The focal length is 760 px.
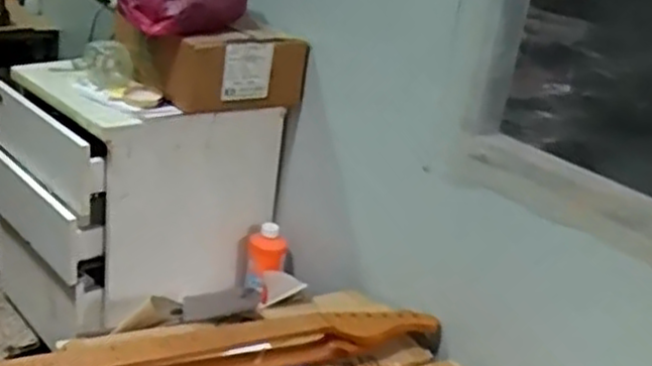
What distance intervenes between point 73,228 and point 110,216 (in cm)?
7.6

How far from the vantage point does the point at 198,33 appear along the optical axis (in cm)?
126.5

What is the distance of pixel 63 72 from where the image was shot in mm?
1361

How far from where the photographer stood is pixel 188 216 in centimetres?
137.2

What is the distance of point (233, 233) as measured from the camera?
4.716 ft

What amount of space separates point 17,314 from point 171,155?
21.48 inches

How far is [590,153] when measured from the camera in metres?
0.90

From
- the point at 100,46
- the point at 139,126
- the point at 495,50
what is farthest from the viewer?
the point at 100,46

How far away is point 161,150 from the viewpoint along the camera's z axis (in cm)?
126.6

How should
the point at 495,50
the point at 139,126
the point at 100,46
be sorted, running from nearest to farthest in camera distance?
the point at 495,50, the point at 139,126, the point at 100,46

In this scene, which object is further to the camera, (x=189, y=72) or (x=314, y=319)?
(x=189, y=72)

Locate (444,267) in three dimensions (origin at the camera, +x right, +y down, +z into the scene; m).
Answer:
(0.201, 0.145, 1.334)

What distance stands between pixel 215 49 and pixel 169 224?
331 millimetres

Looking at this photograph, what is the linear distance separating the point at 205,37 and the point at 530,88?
541 millimetres

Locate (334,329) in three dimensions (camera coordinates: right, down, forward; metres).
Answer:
(0.012, 0.210, 1.100)

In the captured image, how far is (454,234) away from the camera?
52.27 inches

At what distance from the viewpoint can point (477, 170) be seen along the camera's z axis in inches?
41.58

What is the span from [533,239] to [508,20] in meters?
0.38

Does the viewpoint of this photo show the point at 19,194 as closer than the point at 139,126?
No

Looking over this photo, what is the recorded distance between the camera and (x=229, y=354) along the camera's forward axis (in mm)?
1019

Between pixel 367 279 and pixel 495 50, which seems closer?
pixel 495 50

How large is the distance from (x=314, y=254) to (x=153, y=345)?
0.51 m

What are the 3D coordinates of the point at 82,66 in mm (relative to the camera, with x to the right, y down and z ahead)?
(-441, -213, 1351)
